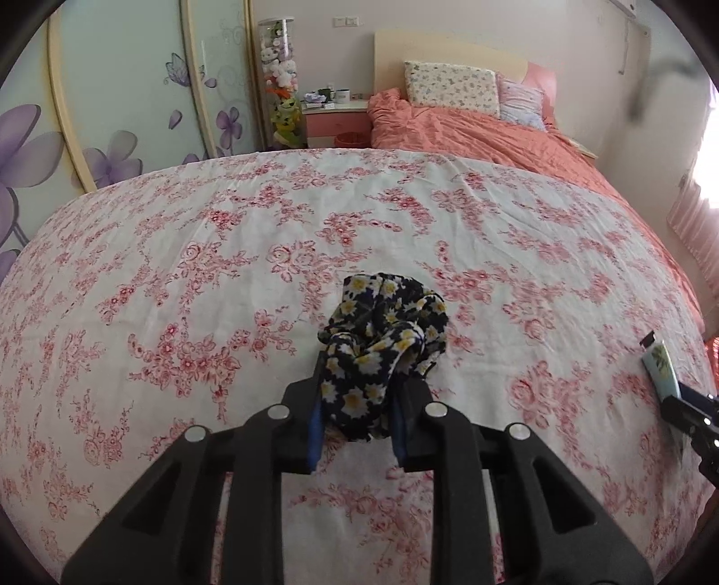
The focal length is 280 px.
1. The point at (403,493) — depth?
92 mm
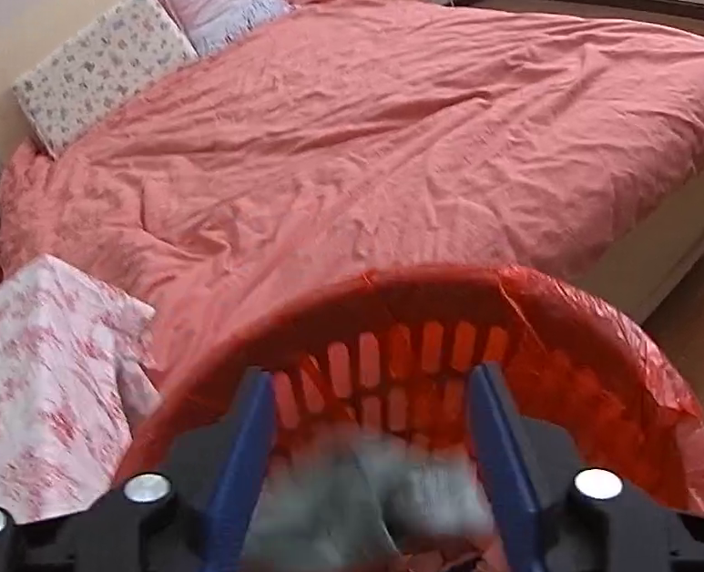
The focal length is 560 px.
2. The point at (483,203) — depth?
700 mm
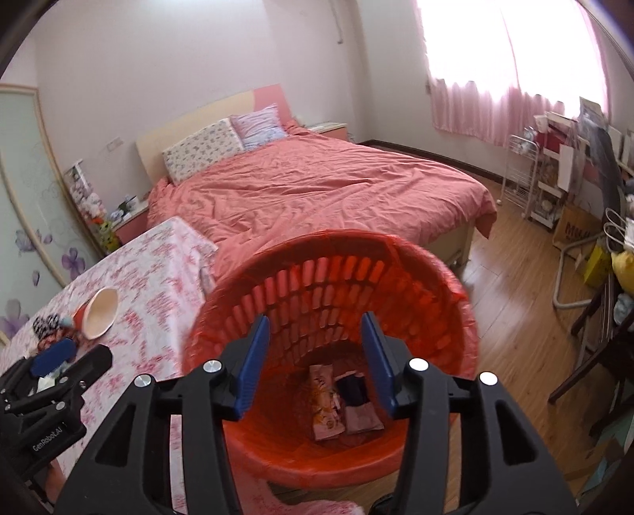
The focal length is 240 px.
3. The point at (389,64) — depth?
1956 mm
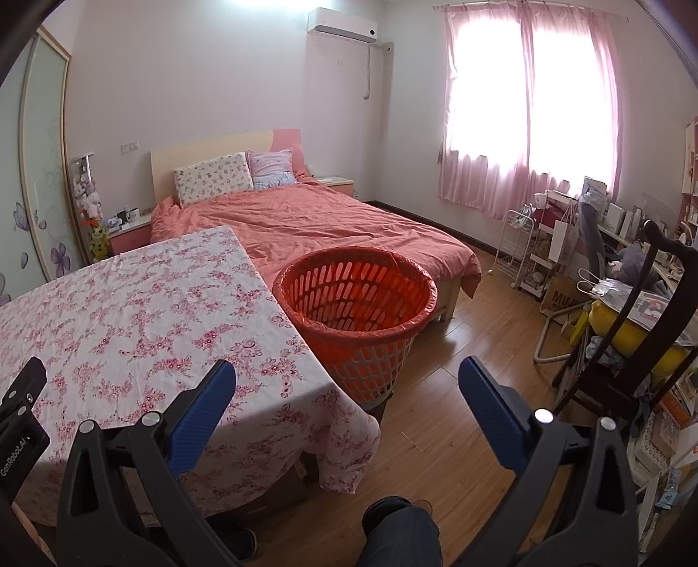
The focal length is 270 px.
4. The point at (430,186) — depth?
2702 mm
